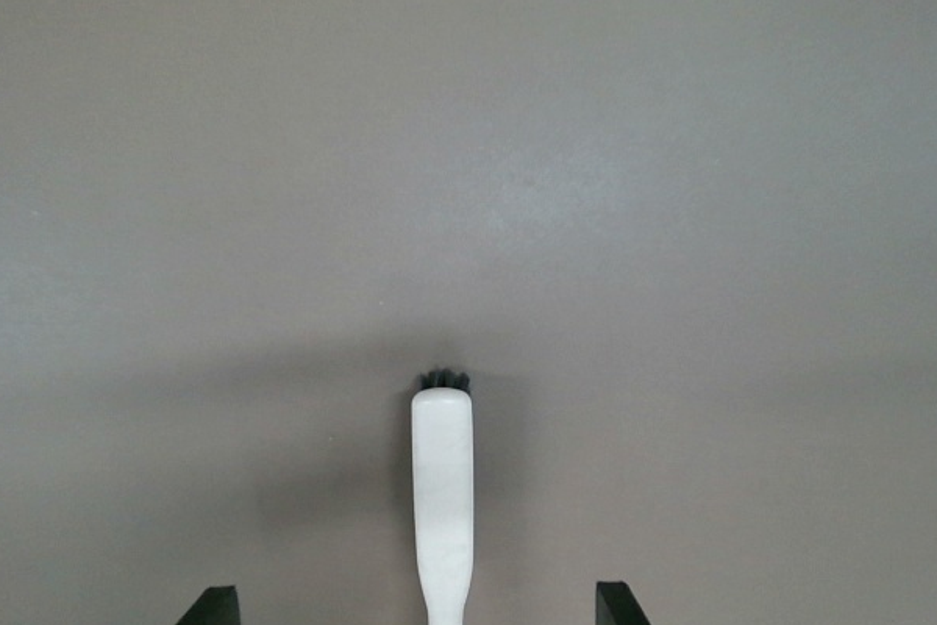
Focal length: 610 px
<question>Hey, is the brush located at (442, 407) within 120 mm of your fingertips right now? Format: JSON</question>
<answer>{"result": false}</answer>
